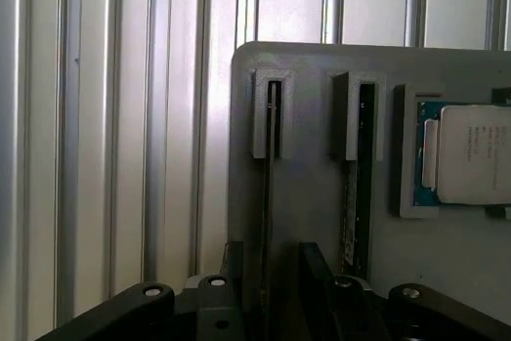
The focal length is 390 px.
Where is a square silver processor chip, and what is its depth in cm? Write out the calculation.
Position in the image: (481, 137)
Opposite edges: (478, 204), (482, 105)
Size in the image = √((482 - 478)² + (204 - 105)²) = 99 px
True size ≈ 4.2 cm
Depth = focal length · true size / size in the image = 390 · 4.2 / 99 = 16.5 cm
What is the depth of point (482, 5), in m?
0.182
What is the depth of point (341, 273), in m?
0.173
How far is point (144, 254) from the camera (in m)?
0.180
